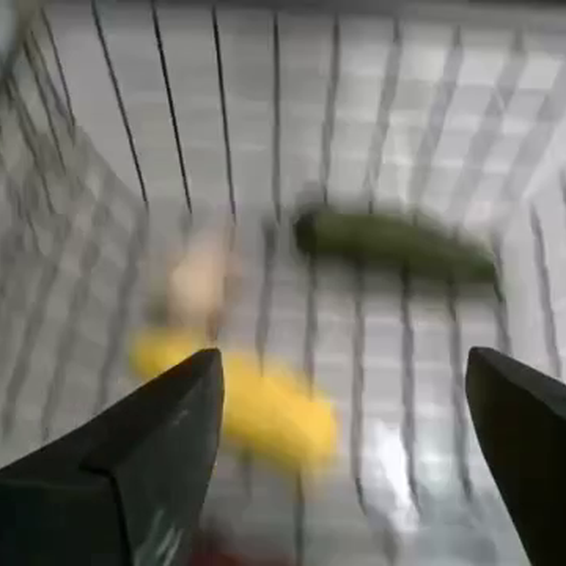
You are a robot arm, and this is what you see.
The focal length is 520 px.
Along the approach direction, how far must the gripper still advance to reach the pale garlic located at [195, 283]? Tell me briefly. Approximately 206 millimeters.
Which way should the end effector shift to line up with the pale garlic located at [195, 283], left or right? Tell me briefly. Left, that's it.
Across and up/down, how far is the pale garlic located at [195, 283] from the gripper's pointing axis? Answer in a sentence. It's 76 millimeters to the left and 56 millimeters down in the gripper's frame.
